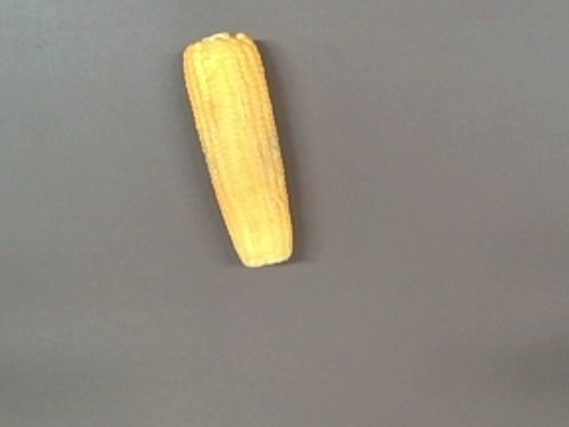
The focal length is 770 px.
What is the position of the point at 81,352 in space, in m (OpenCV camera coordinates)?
(-0.152, 0.106, 0.586)

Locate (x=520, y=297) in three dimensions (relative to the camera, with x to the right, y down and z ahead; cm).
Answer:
(17.2, 6.1, 54.3)

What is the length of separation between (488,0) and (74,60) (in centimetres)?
28.6

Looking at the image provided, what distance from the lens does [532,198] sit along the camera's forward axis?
0.530m

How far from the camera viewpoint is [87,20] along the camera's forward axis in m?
0.543

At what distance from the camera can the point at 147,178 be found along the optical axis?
558 millimetres

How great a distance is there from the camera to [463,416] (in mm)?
563

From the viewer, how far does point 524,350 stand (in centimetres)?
54.9

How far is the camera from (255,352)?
572mm

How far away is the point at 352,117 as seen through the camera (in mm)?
535

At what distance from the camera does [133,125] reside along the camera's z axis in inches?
21.75

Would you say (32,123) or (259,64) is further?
(32,123)

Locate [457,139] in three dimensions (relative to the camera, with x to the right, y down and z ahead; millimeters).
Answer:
(121, -51, 529)

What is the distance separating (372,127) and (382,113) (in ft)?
0.038

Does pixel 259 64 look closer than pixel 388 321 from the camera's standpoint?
Yes

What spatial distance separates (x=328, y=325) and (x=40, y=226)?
222 millimetres

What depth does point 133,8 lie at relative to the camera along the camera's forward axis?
53.9cm

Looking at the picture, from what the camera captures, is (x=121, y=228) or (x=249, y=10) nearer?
(x=249, y=10)

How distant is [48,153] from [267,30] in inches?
7.04

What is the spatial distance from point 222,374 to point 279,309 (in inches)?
2.69

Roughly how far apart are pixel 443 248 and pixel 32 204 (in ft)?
0.979
